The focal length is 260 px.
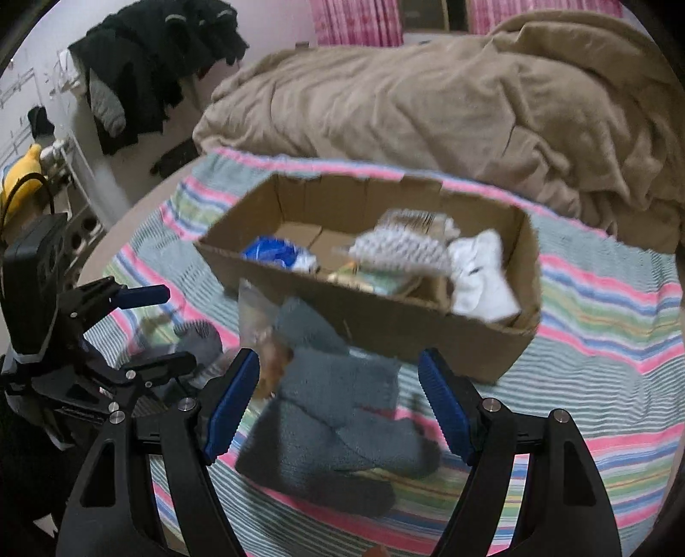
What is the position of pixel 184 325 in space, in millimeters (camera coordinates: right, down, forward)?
(-135, 40, 201)

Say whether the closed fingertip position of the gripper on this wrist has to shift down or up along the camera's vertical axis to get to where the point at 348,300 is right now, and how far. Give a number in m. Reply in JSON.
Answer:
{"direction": "up", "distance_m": 0.026}

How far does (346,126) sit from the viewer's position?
35.9 cm

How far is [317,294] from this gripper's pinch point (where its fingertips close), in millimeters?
40

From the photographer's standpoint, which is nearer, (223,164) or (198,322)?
(198,322)

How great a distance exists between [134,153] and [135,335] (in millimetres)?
1637

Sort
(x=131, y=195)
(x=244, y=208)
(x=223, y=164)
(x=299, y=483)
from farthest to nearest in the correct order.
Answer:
(x=131, y=195) → (x=223, y=164) → (x=244, y=208) → (x=299, y=483)

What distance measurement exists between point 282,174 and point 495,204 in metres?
0.212

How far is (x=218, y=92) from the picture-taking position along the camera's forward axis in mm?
533

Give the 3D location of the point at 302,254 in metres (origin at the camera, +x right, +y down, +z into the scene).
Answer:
(-0.032, -0.024, 0.234)

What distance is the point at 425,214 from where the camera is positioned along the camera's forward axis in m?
0.198

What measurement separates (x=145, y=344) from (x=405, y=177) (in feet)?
0.971

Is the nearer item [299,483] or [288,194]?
[299,483]

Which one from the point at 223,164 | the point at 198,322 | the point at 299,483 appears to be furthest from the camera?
the point at 223,164

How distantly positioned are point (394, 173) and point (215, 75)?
174.7cm

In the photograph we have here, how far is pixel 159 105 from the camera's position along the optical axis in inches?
30.27

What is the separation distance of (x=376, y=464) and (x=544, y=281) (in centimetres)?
21.1

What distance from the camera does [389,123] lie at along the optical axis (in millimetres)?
318

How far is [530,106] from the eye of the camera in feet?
0.667

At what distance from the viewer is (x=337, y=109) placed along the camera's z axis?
369mm

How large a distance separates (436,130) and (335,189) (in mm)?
164

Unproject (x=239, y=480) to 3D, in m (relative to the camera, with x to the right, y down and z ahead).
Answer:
(-0.067, 0.136, 0.132)

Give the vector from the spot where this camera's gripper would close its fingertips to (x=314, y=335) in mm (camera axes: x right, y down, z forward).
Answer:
(-16, -3, 28)

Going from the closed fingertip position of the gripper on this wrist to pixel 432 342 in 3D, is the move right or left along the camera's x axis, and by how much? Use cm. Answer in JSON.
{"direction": "right", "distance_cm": 5.2}

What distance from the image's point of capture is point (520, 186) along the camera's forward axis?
0.245 metres

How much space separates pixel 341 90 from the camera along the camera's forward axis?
1.281ft

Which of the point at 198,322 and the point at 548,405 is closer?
the point at 548,405
